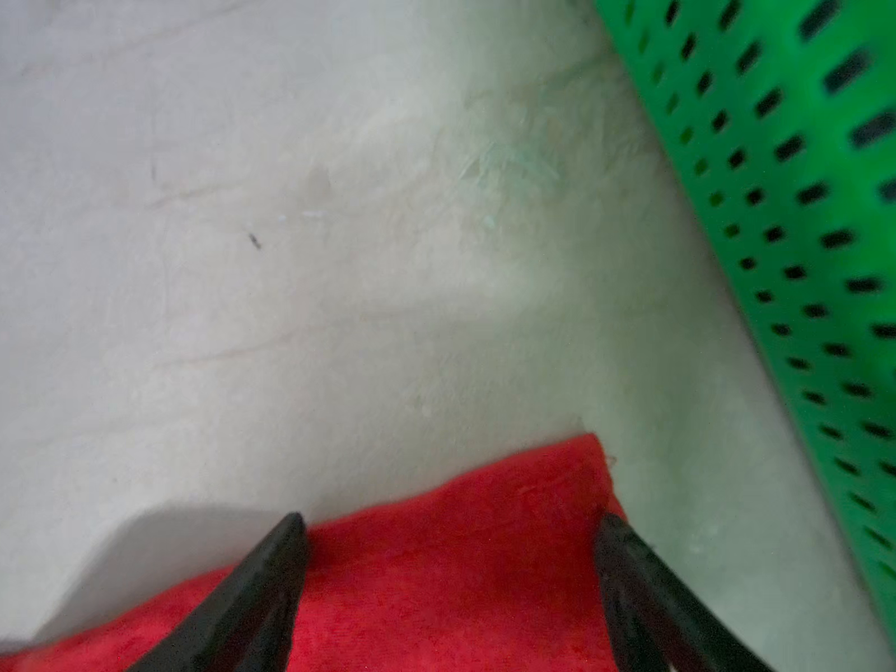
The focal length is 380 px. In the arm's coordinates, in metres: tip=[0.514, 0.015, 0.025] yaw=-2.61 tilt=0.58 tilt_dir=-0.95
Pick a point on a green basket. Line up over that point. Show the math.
Green basket: pixel (821, 110)
Where the gripper would land: (448, 543)
Gap right in the picture ≈ 0.053 m
Gap up in the picture ≈ 0.072 m
Picture right, in the arm's axes = (cos(yaw), sin(yaw)) = (cos(-2.61), sin(-2.61)) = (-0.862, -0.507)
Picture up, in the arm's axes = (-sin(yaw), cos(yaw)) = (0.507, -0.862)
Move = gap right × picture right + gap up × picture up = 0.053 × (-0.862, -0.507) + 0.072 × (0.507, -0.862) = (-0.009, -0.089) m
Target = tip + move = (0.514, 0.015) + (-0.009, -0.089) = (0.505, -0.074) m
Length of the move = √((-0.009)² + (-0.089)²) = 0.089 m
Lined up already (within 0.02 m)? 0.089 ≥ 0.02, so no
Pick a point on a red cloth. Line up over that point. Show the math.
Red cloth: pixel (452, 579)
Where the gripper would land: (448, 543)
Gap right in the picture ≈ 0.001 m
Gap up in the picture ≈ -0.009 m
Picture right, in the arm's axes = (cos(yaw), sin(yaw)) = (cos(-2.61), sin(-2.61)) = (-0.862, -0.507)
Picture up, in the arm's axes = (-sin(yaw), cos(yaw)) = (0.507, -0.862)
Move = gap right × picture right + gap up × picture up = 0.001 × (-0.862, -0.507) + (-0.009) × (0.507, -0.862) = (-0.005, 0.007) m
Target = tip + move = (0.514, 0.015) + (-0.005, 0.007) = (0.509, 0.022) m
Length of the move = √((-0.005)² + 0.007²) = 0.009 m
Lined up already (within 0.02 m)? 0.009 < 0.02, so yes
